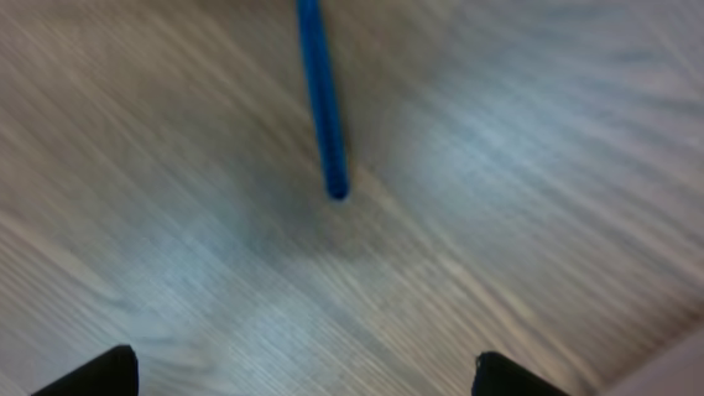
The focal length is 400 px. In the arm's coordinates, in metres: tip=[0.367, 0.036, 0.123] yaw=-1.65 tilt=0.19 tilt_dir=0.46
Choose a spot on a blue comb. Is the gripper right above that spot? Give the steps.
Blue comb: pixel (334, 171)
Where the gripper would land: (332, 217)
Error right in the image ≈ 0.001 m
Error up in the image ≈ 0.026 m
Image right, in the arm's axes = (cos(yaw), sin(yaw)) = (cos(-1.65), sin(-1.65)) = (-0.079, -0.997)
Image up, in the arm's axes = (-sin(yaw), cos(yaw)) = (0.997, -0.079)
Move = error right × image right + error up × image up = 0.001 × (-0.079, -0.997) + 0.026 × (0.997, -0.079) = (0.026, -0.003) m
Target = tip + move = (0.367, 0.036) + (0.026, -0.003) = (0.393, 0.033) m
Length of the move = √(0.026² + (-0.003)²) = 0.026 m
Lined up (within 0.02 m)? 0.026 ≥ 0.02, so no
